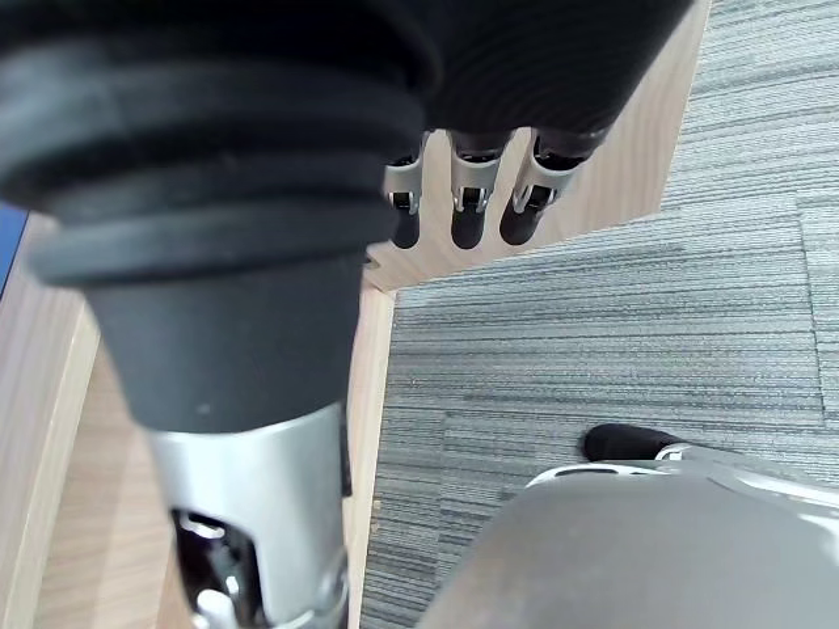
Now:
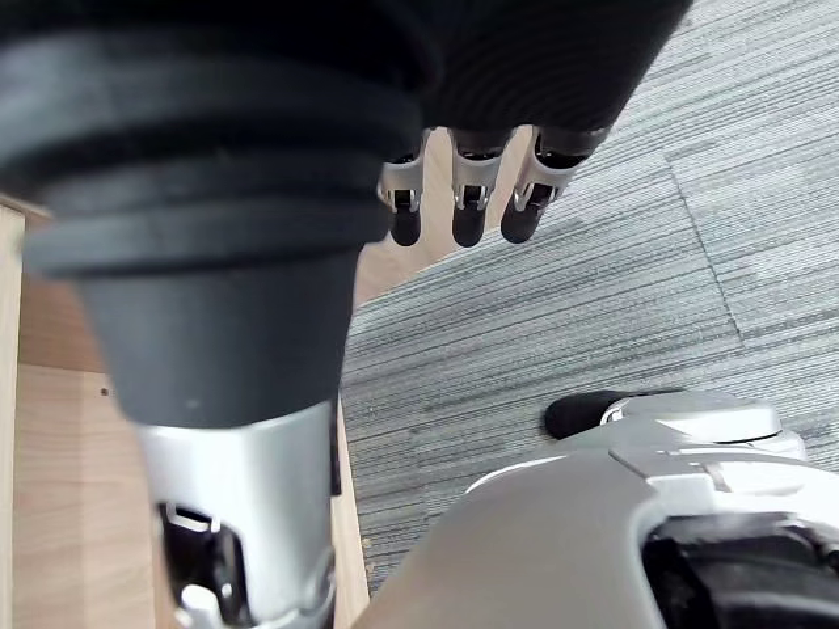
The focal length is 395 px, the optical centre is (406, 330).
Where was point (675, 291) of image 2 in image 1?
[766, 348]
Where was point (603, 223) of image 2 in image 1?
[707, 256]
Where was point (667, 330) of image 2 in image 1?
[745, 387]
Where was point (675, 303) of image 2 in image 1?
[762, 360]
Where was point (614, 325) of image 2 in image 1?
[687, 366]
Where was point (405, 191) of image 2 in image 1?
on the gripper
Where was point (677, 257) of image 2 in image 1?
[778, 312]
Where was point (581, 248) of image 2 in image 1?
[675, 276]
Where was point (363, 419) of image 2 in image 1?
[404, 390]
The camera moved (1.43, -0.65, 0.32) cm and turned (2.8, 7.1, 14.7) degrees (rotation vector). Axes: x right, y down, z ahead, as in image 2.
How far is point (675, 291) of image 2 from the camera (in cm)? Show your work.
Same point in image 1: (766, 348)
Lens distortion: small
With the camera's turn undone = (766, 348) rotated by (-2.8, -7.1, -14.7) degrees = (681, 287)
Shift in x = 681 - 675 = 6 px, too small to triangulate
Estimated depth: about 54.8 cm
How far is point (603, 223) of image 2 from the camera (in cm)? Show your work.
Same point in image 1: (707, 256)
Lens distortion: small
With the camera's turn undone = (707, 256) rotated by (-2.8, -7.1, -14.7) degrees = (611, 219)
Shift in x = 611 - 603 = 8 px, too small to triangulate
Estimated depth: about 60.1 cm
